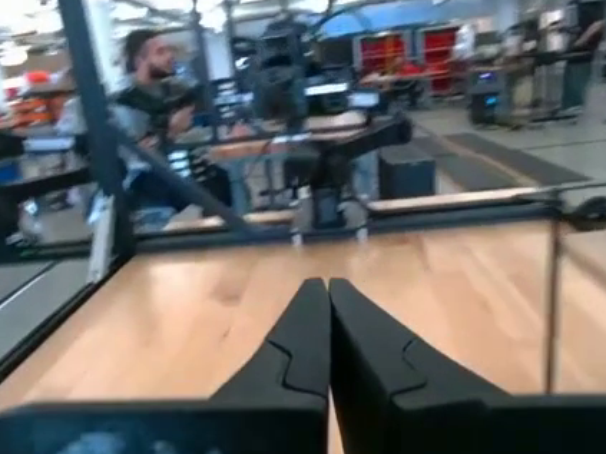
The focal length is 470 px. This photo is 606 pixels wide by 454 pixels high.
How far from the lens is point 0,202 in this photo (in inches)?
32.38

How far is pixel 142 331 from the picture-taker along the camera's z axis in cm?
55.0

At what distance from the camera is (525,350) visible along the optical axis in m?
0.438

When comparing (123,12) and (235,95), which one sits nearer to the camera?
(235,95)

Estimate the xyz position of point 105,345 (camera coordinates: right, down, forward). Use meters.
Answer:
(-0.230, 0.138, 0.530)

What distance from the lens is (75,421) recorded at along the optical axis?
0.111ft

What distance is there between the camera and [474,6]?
16.234 ft

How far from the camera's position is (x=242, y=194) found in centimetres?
228.5

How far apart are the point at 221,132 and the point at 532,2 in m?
4.225

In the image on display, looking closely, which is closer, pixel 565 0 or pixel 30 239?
pixel 30 239

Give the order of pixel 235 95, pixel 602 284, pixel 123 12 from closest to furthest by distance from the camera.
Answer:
pixel 602 284, pixel 235 95, pixel 123 12

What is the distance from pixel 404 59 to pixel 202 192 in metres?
4.829

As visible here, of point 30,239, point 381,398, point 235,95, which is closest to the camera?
point 381,398

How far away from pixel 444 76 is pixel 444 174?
1424 millimetres

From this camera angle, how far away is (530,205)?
0.795 meters

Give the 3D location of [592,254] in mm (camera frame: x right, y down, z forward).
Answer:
(168, 16, 277)

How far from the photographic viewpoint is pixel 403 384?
0.206 ft

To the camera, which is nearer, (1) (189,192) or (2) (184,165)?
(1) (189,192)

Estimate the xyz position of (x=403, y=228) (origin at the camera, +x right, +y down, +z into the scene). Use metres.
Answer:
(0.167, 0.002, 0.788)

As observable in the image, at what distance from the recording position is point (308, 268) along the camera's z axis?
683 mm

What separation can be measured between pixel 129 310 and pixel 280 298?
0.202m

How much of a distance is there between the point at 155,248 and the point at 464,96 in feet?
16.590

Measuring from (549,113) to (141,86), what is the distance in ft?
15.074
